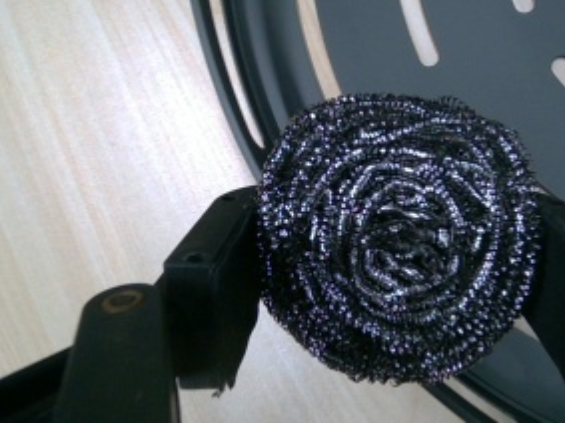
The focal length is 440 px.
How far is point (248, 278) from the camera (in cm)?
8.2
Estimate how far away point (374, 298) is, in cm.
8.0
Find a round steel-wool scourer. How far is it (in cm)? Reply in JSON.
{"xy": [400, 220], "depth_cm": 7.9}
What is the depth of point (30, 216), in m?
0.190
